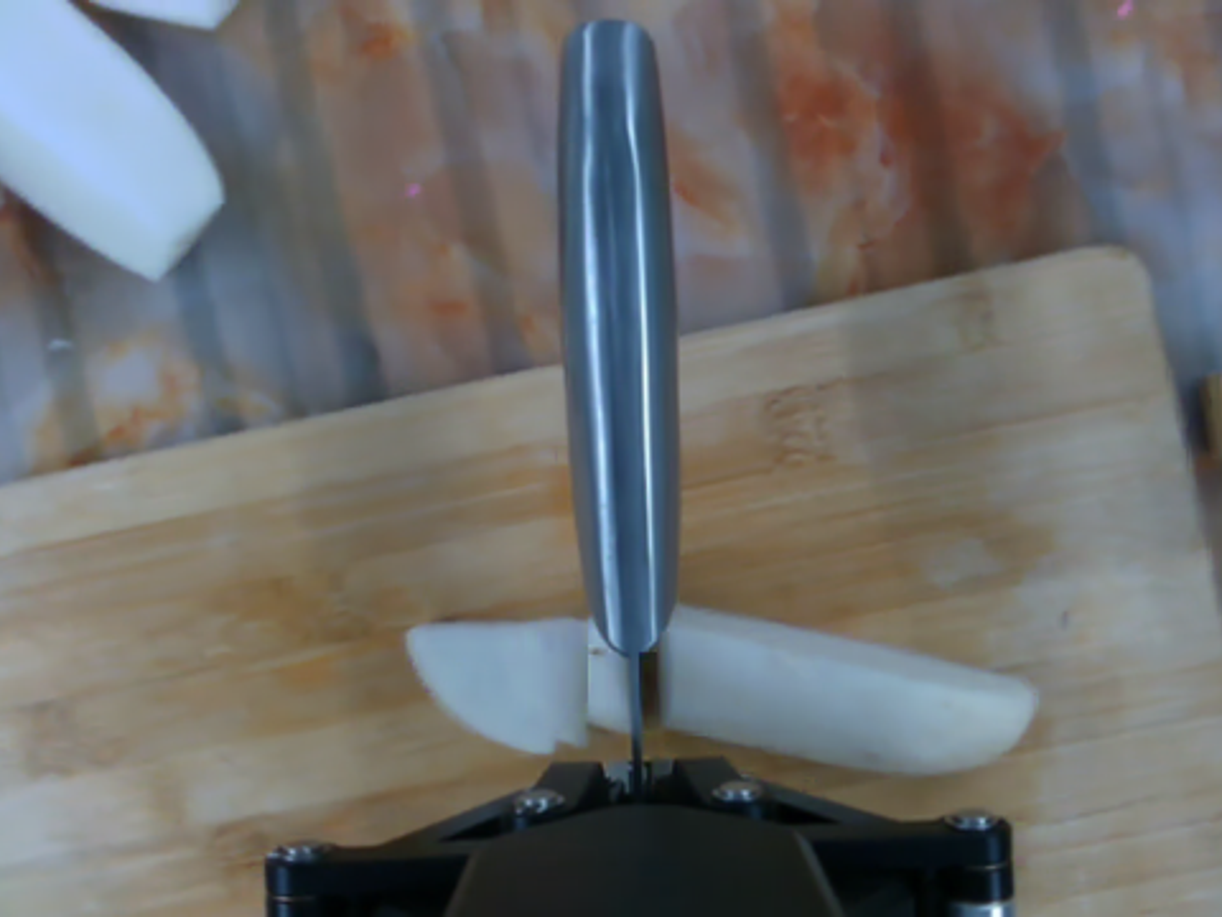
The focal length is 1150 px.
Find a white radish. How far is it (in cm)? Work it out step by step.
Position in the image: (500, 671)
Edges: (427, 689), (588, 685)
Size in the image = √((588 - 427)² + (689 - 685)²) = 161 px
Actual size ≈ 4.1 cm
Depth = focal length · actual size / size in the image = 1150 · 4.1 / 161 = 29.3 cm
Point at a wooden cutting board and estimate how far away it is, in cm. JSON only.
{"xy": [161, 602], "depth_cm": 30.6}
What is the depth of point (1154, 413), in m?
0.29
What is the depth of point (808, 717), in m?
0.28
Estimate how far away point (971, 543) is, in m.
0.29
